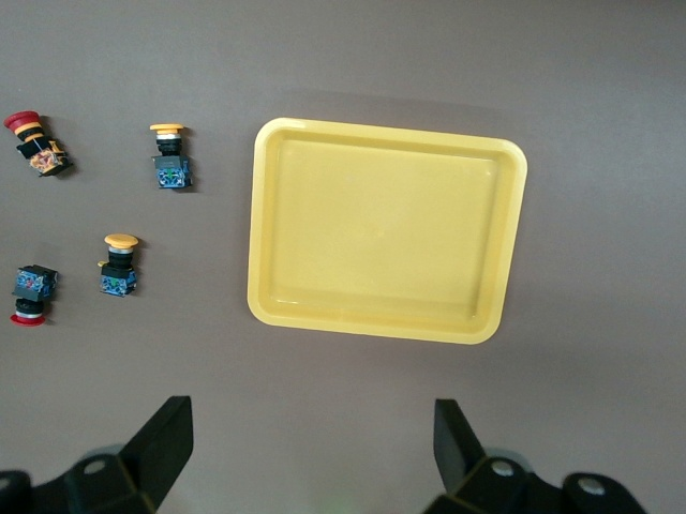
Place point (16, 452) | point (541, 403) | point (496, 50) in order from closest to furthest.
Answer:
point (496, 50) → point (541, 403) → point (16, 452)

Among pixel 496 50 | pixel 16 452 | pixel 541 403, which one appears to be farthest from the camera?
pixel 16 452

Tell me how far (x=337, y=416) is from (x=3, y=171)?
56.2cm

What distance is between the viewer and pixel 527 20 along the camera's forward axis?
490 mm

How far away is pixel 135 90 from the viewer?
0.519m

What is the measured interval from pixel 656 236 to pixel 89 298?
0.774 metres

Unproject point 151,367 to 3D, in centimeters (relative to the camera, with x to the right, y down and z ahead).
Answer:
(-28.2, 15.9, 59.8)

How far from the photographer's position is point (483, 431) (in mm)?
603

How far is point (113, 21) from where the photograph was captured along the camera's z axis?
1.651 ft

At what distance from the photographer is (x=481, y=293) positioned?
1.823 ft

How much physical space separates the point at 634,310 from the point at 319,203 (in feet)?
1.475

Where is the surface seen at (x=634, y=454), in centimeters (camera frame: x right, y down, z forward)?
(42.4, 28.9, 60.5)

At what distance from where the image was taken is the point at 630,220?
1.756 ft

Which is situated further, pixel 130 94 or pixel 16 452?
pixel 16 452

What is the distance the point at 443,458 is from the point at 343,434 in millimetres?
514

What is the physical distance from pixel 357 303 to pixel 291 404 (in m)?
0.182

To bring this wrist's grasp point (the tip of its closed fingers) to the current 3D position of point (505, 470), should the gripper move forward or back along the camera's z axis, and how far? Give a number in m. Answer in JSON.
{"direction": "back", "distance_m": 0.061}

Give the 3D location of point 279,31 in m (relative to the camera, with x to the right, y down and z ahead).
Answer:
(-0.081, -0.276, 0.501)

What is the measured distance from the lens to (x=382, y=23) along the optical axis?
19.51 inches

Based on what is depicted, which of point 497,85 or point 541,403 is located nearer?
point 497,85

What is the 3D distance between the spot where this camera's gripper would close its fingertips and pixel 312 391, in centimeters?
45.5

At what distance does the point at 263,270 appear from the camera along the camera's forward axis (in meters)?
0.546

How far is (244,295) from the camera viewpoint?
57.2 cm

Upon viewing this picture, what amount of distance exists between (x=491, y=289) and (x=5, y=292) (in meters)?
0.669

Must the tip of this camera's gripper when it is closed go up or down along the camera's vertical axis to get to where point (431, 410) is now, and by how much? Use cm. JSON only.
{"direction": "down", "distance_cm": 16.0}

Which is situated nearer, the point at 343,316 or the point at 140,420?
the point at 343,316

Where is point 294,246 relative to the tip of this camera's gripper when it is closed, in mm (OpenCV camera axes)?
(-58, -76, 391)
